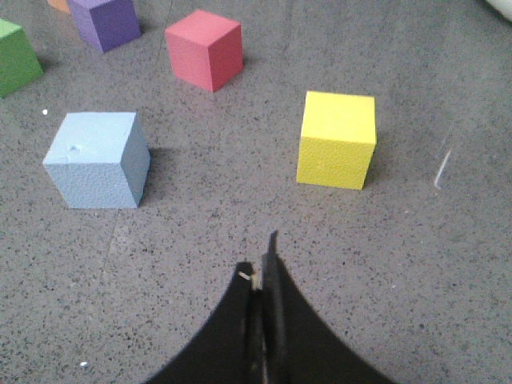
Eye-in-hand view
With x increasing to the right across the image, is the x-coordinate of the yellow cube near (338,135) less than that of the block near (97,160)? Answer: no
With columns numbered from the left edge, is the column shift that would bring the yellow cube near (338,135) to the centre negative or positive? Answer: negative
